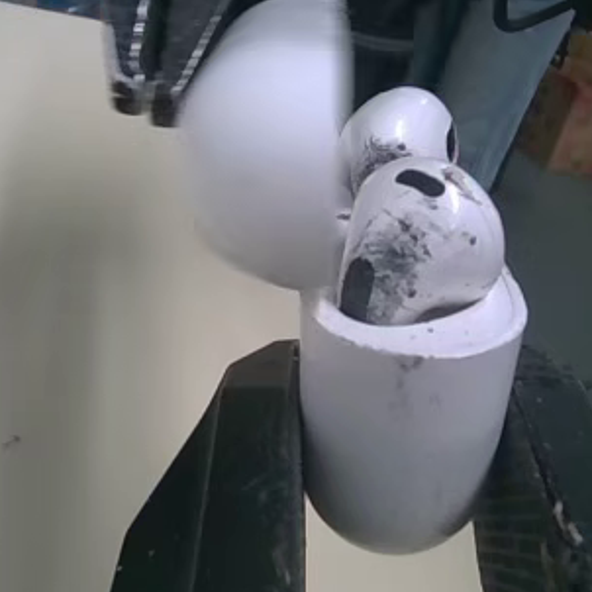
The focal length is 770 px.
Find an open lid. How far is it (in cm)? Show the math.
Position in the image: (259, 144)
Endpoints: (257, 275), (267, 1)
Apparent size = √((267 − 257)² + (275 − 1)²) = 274 px
Actual size ≈ 2.7 cm
Distance from the camera = focal length × actual size / apparent size = 770 × 2.7 / 274 = 7.6 cm
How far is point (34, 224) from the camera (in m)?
0.280
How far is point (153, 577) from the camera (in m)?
0.061
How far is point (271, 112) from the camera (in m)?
0.073
